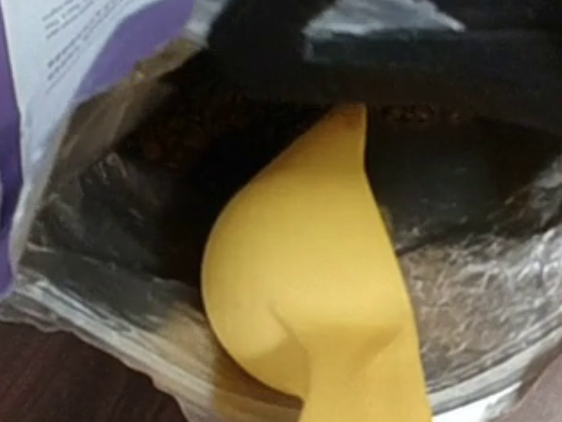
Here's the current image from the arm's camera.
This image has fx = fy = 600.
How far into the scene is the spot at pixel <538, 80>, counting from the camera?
7.9 centimetres
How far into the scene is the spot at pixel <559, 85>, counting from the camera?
7.8 centimetres
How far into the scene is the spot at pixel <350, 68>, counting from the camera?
8.8 centimetres
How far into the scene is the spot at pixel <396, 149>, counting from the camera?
13.6 centimetres
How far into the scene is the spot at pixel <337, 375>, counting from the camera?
10.1 centimetres
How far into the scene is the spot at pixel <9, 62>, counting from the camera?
14.9 centimetres
